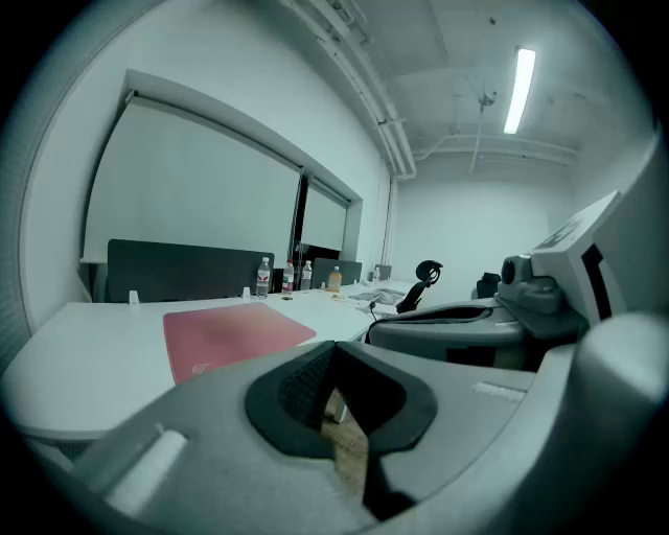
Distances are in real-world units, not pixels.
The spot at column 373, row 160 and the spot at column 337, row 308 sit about 2.1 metres from each other.
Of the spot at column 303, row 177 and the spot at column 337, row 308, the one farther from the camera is the spot at column 303, row 177.
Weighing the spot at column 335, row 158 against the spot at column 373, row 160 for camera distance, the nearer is the spot at column 335, row 158.
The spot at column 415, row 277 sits 2.6 metres from the camera.
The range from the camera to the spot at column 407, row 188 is 2.7 metres.
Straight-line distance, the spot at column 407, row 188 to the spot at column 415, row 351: 3.3 metres.
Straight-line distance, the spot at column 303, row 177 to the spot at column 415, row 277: 2.4 metres.
